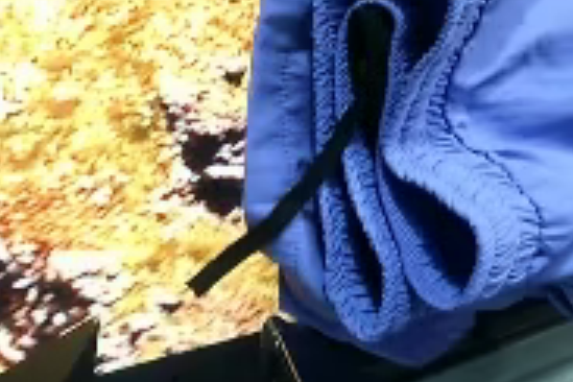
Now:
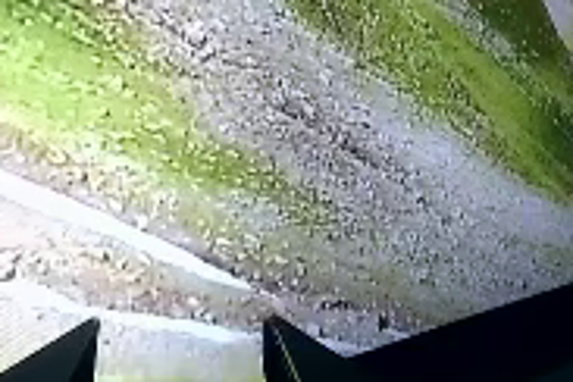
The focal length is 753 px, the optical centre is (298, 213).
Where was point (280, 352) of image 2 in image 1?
on the gripper
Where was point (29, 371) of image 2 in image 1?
on the gripper
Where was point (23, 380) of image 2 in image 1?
on the gripper
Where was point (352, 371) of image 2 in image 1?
on the gripper
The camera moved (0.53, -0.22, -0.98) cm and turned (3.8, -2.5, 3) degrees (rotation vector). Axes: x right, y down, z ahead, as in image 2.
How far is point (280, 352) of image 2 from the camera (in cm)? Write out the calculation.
Same point in image 1: it moves with the camera, so can't triangulate
Estimated depth: about 14.6 cm
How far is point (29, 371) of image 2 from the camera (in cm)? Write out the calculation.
Same point in image 1: it moves with the camera, so can't triangulate
Estimated depth: about 12.7 cm
